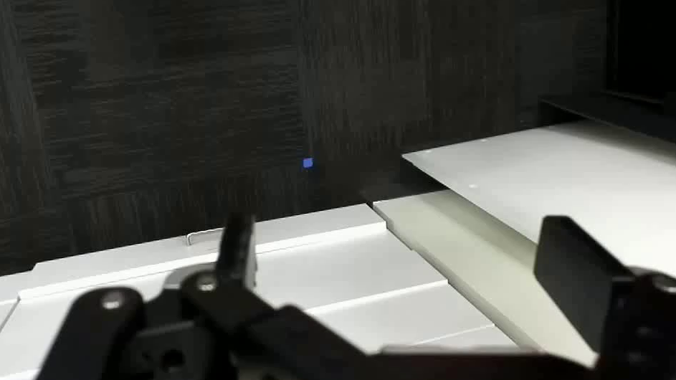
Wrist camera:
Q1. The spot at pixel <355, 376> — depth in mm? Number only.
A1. 82

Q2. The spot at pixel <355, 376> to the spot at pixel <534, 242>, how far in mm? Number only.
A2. 948

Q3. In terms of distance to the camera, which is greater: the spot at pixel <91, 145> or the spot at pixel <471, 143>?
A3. spot at pixel <471, 143>

